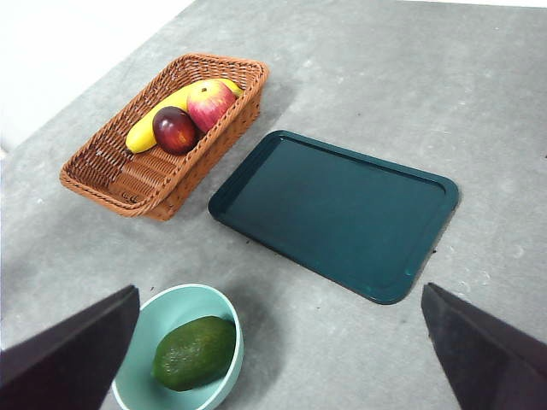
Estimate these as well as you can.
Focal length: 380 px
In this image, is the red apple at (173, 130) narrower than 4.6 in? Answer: yes
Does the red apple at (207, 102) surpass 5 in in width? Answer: no
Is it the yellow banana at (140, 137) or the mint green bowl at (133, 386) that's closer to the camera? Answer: the mint green bowl
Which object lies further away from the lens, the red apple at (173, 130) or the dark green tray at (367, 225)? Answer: the red apple
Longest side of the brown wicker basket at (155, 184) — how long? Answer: 11.3 in
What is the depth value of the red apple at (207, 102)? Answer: 20.5 in
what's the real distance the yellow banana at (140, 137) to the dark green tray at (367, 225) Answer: 13.8 in
